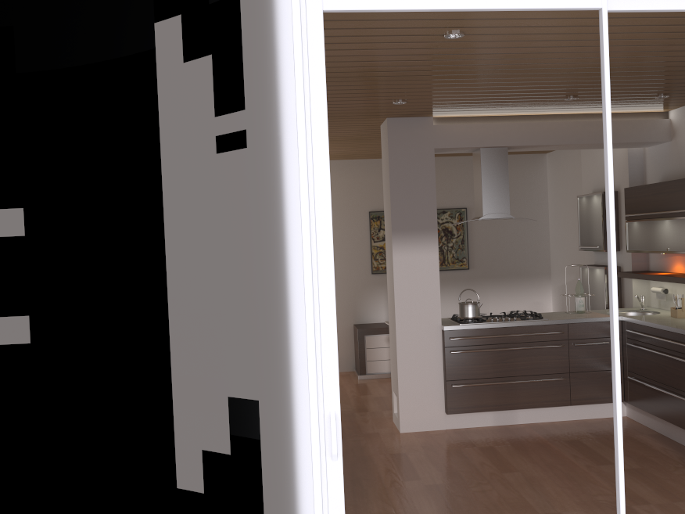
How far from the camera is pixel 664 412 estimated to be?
5395 millimetres

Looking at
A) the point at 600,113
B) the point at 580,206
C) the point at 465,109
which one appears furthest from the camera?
the point at 580,206

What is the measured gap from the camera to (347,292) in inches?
348

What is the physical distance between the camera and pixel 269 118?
239 centimetres

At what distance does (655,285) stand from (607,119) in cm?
450

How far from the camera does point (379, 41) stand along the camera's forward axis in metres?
3.60

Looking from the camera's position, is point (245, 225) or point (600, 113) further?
point (600, 113)

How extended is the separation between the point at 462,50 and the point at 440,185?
202 inches

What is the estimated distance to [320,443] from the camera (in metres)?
2.45

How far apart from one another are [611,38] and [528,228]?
5.46 meters

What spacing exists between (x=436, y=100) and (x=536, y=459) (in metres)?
2.77

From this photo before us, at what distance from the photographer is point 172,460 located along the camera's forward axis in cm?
239

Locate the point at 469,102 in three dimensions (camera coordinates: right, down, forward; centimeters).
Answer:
(98, -120, 534)

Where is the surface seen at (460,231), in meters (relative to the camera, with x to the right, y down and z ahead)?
(1.52, -0.33, 8.94)

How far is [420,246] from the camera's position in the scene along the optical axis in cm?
594

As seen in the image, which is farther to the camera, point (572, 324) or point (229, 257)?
point (572, 324)

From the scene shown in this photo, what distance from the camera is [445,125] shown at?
5.94 meters

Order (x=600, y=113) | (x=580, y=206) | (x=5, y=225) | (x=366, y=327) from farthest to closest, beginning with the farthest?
(x=366, y=327) → (x=580, y=206) → (x=600, y=113) → (x=5, y=225)

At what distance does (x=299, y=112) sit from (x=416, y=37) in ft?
4.64

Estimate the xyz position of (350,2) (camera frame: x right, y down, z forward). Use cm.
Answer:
(3, -90, 244)

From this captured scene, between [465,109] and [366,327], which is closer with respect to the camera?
[465,109]

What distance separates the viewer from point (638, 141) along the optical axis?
20.0 feet

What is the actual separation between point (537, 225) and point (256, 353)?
23.8 ft
